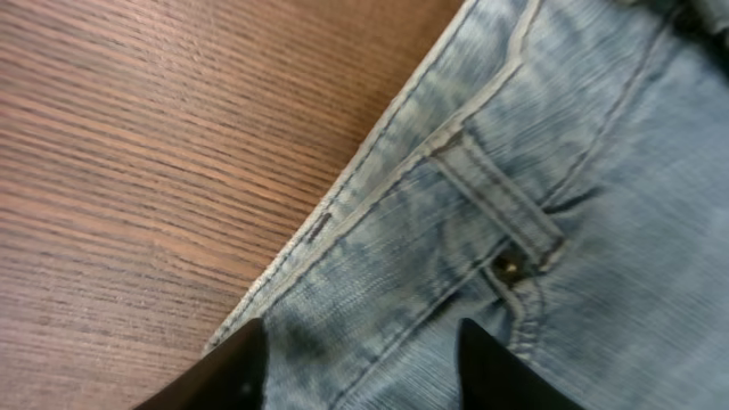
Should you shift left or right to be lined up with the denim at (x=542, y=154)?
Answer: The denim at (x=542, y=154)? right.
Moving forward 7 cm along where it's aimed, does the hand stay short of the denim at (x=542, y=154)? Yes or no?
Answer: No
